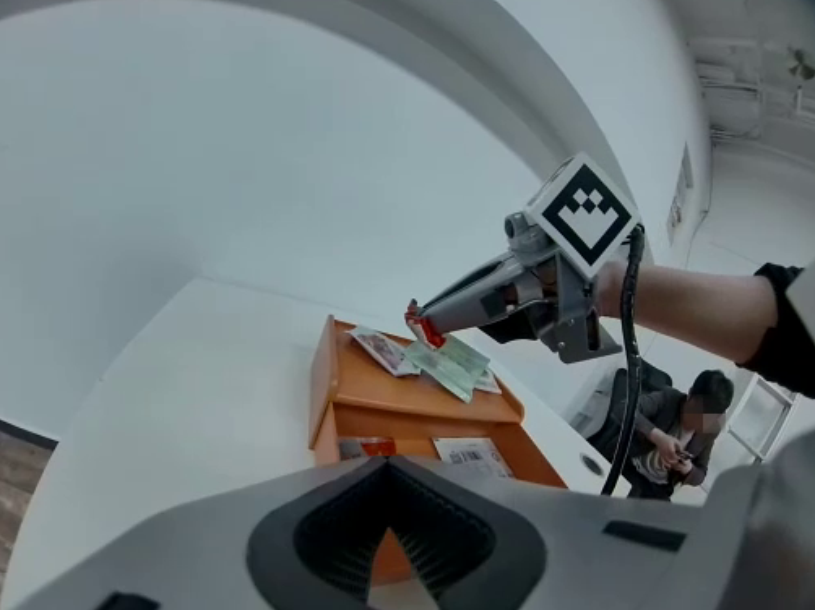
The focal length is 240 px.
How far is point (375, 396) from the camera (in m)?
0.21
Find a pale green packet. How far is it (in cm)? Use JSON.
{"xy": [429, 360], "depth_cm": 27.0}
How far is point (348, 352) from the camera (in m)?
0.26
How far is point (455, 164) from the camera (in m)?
0.50
